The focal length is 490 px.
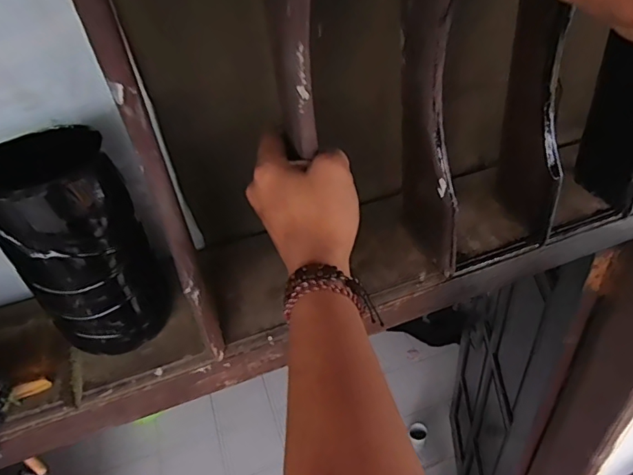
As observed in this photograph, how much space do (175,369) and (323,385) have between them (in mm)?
172

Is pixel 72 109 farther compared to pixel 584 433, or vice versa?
pixel 584 433

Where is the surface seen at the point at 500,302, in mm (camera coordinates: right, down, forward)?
(548, 194, 1398)

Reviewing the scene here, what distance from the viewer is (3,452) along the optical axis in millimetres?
367

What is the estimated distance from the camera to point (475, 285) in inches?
17.43

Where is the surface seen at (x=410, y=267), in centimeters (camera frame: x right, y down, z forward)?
(8.6, 2.8, 43.8)

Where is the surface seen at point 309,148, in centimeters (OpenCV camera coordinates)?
(-0.3, -6.1, 34.8)

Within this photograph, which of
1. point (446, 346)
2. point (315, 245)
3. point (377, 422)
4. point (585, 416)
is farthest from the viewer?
point (446, 346)

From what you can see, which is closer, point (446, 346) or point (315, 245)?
point (315, 245)

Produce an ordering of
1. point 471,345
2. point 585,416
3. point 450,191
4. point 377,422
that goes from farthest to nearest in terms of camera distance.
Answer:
point 471,345
point 585,416
point 450,191
point 377,422

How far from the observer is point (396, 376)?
2374mm

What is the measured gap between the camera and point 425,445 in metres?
2.174

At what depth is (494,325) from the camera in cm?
145.8

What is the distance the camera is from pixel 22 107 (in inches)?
15.60

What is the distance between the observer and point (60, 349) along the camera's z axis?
405mm

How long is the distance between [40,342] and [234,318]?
0.469ft

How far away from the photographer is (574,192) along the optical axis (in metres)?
0.502

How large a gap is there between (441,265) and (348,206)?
0.138m

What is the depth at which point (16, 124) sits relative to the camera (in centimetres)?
40.0

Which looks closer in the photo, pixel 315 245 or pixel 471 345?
pixel 315 245

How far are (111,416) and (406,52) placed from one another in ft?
1.154

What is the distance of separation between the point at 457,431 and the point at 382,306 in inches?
78.15

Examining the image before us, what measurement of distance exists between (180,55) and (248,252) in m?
0.178
